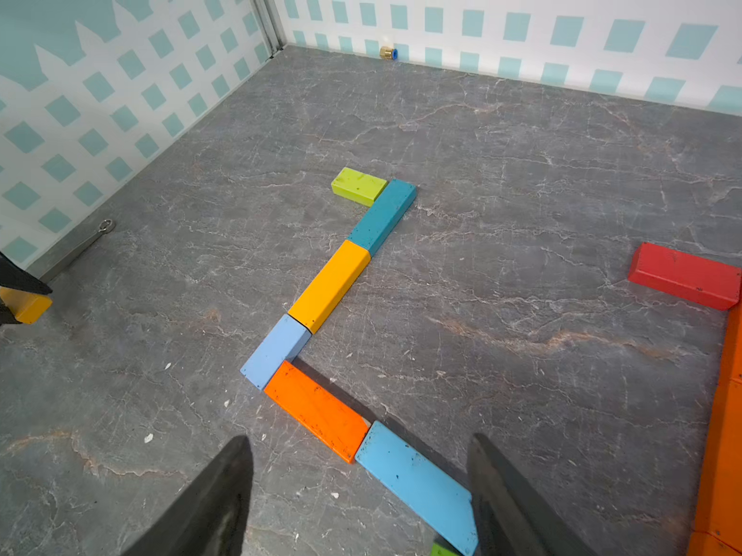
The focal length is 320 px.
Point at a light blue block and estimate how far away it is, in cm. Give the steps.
Pixel: (415, 484)
Opposite edges: (408, 506), (440, 469)
Size in the image = √((440 - 408)² + (506 - 469)²) = 49 px
Physical size ≈ 3.0 cm
Depth = focal length × physical size / size in the image = 320 × 3.0 / 49 = 19.6 cm
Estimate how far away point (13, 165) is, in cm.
44.8
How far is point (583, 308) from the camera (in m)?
0.258
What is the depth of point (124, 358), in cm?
32.5
